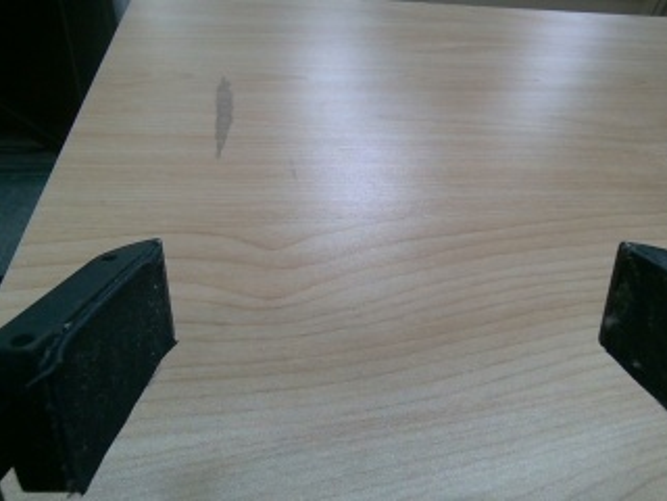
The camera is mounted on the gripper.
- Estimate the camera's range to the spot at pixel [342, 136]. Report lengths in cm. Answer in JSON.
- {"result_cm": 26.3}
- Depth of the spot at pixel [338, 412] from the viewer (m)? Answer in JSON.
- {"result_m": 0.144}
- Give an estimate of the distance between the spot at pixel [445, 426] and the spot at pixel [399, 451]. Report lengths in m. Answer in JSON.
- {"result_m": 0.017}
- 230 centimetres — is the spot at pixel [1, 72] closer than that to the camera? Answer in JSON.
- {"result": true}
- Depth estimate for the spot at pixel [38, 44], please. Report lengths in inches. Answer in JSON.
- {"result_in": 53.2}
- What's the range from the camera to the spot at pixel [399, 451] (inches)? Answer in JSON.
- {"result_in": 5.3}
